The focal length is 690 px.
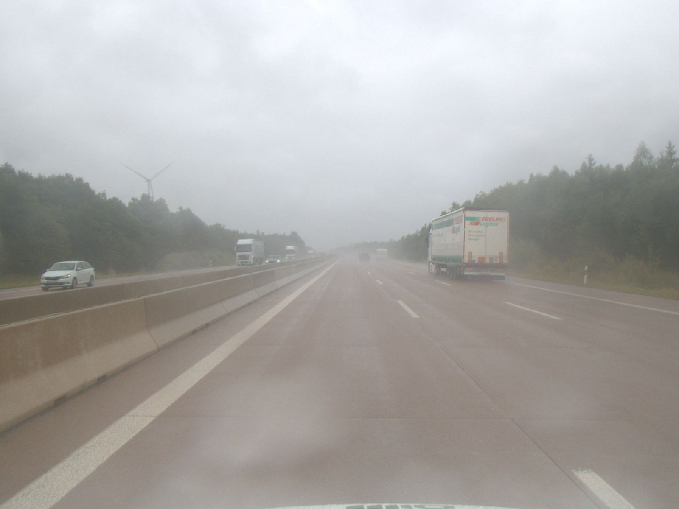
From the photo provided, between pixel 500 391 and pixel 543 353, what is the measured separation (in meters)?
3.27

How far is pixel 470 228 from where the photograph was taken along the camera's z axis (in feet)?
121

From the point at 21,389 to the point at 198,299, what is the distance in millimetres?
7433

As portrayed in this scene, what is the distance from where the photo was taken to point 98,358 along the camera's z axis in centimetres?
825

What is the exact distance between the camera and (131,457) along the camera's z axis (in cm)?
525

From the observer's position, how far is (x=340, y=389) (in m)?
7.69

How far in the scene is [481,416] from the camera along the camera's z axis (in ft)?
21.0

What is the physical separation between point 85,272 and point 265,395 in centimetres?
3411

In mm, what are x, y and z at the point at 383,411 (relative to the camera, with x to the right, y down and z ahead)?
(433, 1452, 6647)

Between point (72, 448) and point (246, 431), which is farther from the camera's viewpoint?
point (246, 431)

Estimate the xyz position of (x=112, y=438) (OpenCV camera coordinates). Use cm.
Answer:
(-187, 145, 571)

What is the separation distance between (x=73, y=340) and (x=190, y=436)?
2576 mm

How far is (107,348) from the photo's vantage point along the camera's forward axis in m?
8.59

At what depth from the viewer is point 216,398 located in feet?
23.6

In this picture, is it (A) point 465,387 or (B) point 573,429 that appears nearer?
(B) point 573,429

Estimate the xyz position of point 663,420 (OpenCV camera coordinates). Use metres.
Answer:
(3.03, 1.48, 6.31)

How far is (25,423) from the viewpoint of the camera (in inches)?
234

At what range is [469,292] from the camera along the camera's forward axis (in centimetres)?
3713

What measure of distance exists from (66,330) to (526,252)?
106 ft

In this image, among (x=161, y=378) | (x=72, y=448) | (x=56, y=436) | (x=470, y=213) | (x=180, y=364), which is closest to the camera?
(x=72, y=448)

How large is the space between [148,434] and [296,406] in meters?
1.54

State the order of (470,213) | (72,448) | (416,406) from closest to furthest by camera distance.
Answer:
(72,448), (416,406), (470,213)

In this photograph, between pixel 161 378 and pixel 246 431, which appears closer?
pixel 246 431
